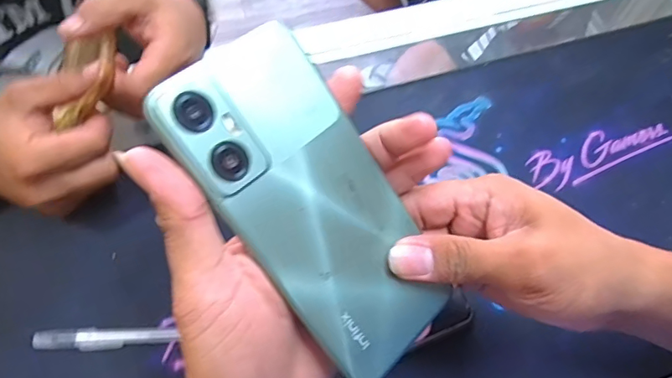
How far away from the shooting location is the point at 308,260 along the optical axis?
0.727ft

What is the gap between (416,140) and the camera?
0.228 m

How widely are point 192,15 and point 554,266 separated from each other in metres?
0.351

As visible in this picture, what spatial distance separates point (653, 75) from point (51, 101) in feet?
1.657

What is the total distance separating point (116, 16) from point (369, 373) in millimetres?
302

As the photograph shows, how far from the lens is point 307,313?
21.9 centimetres

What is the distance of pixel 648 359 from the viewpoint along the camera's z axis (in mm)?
313

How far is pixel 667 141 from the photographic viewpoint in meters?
0.414

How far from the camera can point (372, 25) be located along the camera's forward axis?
551 mm

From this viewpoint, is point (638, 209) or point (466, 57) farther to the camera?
point (466, 57)

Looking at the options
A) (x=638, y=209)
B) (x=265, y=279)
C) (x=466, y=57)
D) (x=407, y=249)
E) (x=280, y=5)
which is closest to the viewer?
(x=265, y=279)

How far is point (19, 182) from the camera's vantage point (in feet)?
1.112

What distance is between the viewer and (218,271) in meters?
0.197

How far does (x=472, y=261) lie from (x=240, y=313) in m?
0.108

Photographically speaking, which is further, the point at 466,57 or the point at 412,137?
the point at 466,57

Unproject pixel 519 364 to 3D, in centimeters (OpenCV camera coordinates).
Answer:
(13.2, 12.6, 34.3)

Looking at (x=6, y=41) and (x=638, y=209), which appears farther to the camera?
(x=6, y=41)

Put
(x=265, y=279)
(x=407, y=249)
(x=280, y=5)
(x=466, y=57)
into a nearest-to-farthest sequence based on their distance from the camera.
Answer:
(x=265, y=279) < (x=407, y=249) < (x=466, y=57) < (x=280, y=5)

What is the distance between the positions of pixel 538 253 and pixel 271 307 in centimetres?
12.2

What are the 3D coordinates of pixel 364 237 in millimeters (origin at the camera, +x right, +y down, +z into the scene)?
(14, 23, 234)

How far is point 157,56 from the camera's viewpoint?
0.370 meters

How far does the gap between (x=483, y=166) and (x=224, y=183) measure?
270 mm

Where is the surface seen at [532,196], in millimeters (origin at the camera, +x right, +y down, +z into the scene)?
(98, 4, 240)
